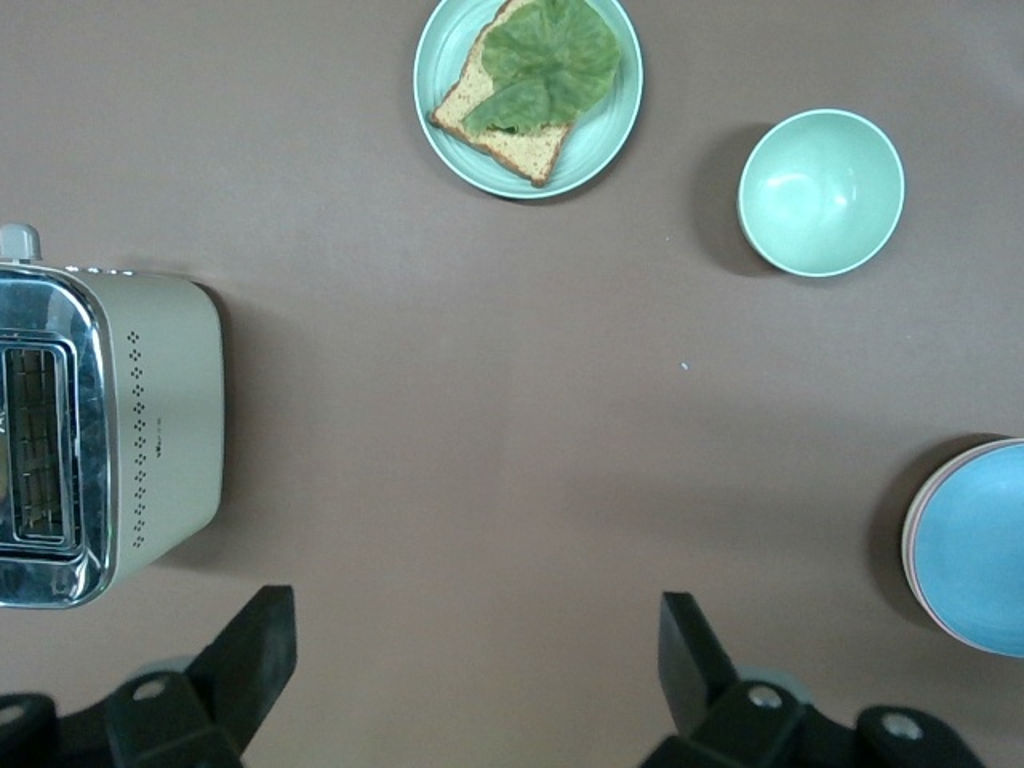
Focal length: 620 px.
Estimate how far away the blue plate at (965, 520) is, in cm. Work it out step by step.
Real span: about 17.4 cm
Edge pixels: (963, 455), (963, 640)
Apparent span = 640 - 455 = 185 px
Distance from the camera = focal length * real span / apparent span = 620 * 17.4 / 185 = 58.3 cm
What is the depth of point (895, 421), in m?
0.58
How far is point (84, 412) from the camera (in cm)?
43.1
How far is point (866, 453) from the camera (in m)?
0.59
